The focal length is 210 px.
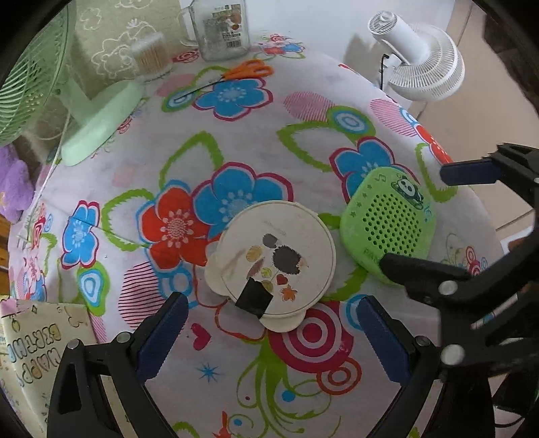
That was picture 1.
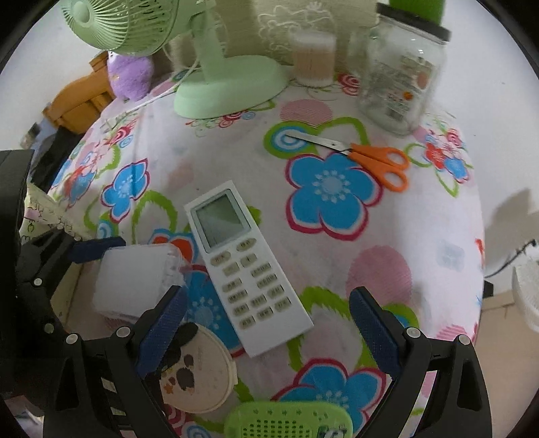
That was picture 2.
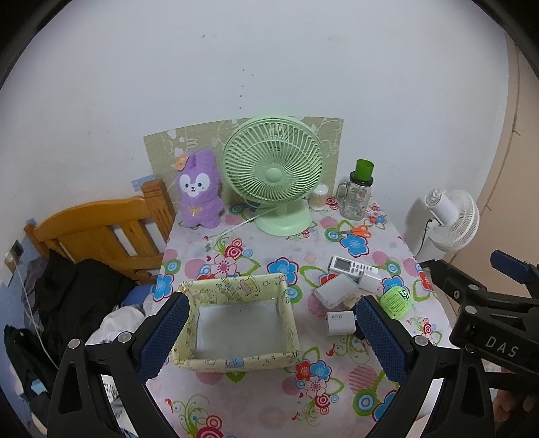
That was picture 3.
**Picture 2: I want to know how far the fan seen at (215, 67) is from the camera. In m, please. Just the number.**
0.208

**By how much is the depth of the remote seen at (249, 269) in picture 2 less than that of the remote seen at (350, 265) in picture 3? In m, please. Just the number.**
0.343

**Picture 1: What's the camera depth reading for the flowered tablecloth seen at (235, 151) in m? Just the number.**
0.158

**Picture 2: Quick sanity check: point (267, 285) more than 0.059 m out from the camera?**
yes

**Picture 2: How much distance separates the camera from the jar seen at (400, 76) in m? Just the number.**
0.115

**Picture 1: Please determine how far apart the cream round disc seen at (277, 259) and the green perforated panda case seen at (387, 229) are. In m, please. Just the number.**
0.079

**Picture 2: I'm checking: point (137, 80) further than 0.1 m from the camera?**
yes

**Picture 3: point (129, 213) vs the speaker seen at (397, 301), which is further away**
point (129, 213)

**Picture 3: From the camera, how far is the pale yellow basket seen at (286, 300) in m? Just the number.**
0.330

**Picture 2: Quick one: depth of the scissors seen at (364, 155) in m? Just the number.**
0.170

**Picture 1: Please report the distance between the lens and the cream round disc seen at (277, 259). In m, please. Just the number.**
0.123

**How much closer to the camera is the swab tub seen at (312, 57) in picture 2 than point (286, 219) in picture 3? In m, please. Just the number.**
0.406

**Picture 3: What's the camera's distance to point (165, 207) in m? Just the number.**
0.593

